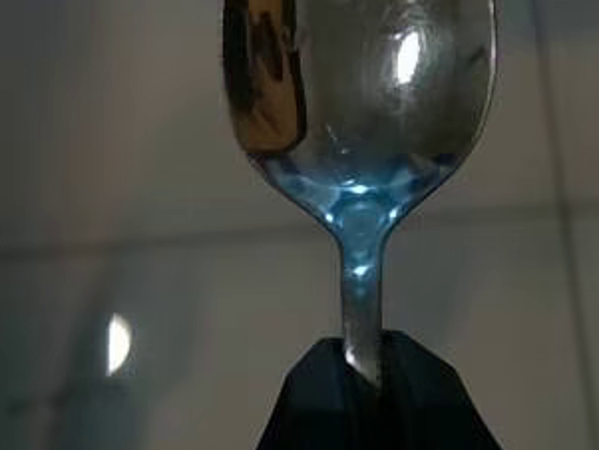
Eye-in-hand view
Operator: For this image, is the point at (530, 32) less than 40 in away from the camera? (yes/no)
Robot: Yes
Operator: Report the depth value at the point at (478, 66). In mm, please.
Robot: ~121 mm
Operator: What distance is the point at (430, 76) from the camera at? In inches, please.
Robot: ~4.6 in
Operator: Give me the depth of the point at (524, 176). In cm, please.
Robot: ~74.5 cm
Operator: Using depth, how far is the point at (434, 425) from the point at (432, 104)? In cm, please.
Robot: ~5.4 cm
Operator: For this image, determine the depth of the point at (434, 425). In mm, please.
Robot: ~79 mm
